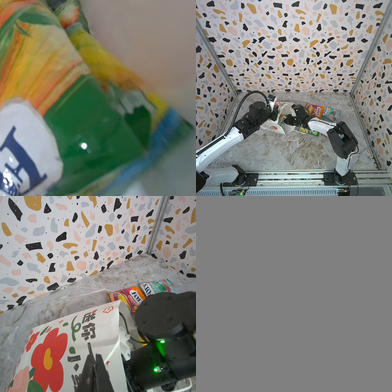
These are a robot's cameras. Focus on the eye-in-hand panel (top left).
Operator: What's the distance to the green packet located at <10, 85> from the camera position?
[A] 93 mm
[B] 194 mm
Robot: [A]
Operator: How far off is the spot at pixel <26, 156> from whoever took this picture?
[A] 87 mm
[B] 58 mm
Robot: [A]
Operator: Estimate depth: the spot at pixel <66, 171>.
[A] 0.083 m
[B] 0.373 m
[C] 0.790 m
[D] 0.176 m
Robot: [A]
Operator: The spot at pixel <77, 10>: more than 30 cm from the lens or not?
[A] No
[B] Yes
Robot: [A]
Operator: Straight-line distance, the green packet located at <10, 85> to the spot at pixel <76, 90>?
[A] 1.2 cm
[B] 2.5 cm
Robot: [B]
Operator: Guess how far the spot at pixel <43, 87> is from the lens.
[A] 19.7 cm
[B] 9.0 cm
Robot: [B]
